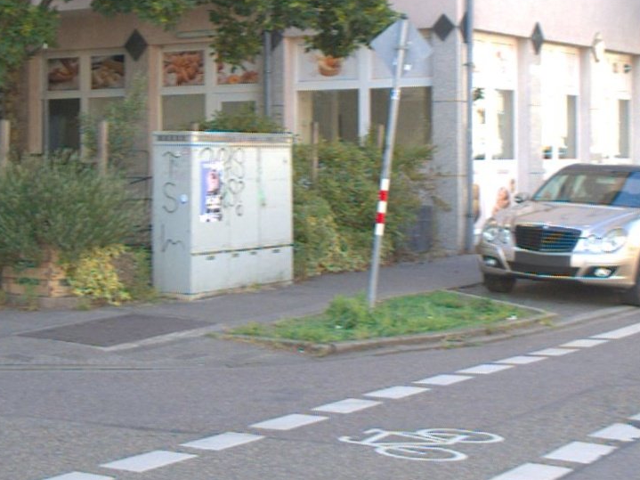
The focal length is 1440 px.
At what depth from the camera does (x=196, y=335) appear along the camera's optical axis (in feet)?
40.8

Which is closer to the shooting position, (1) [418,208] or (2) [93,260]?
(2) [93,260]

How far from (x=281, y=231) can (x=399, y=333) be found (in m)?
3.73

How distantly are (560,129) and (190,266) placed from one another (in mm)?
12760

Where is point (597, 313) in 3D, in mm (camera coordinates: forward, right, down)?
(14621, 2744, 682)

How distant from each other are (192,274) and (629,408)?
6.60m

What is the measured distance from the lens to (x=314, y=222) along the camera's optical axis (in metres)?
17.4

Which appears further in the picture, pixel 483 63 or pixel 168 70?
pixel 168 70

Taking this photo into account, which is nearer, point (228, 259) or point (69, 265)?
point (69, 265)

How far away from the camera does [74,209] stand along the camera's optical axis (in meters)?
13.7

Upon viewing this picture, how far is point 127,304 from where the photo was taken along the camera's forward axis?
553 inches

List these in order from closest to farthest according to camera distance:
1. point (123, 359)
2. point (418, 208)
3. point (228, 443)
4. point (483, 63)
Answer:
point (228, 443) → point (123, 359) → point (418, 208) → point (483, 63)

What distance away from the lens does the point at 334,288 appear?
15.7 metres

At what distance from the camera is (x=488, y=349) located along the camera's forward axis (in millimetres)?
11991

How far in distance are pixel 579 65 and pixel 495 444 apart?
61.7 feet

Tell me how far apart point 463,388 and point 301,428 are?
1.81 m

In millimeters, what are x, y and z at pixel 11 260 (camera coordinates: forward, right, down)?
(14137, -3064, 204)

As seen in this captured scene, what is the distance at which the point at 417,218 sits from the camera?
63.3 feet

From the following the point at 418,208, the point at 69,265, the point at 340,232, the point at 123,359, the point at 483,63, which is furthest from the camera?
the point at 483,63

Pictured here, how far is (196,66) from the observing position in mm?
24083

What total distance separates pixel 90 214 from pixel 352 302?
2.70m

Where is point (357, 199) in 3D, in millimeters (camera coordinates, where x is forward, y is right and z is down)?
(18795, 476, -510)

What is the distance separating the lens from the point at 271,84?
22880 millimetres
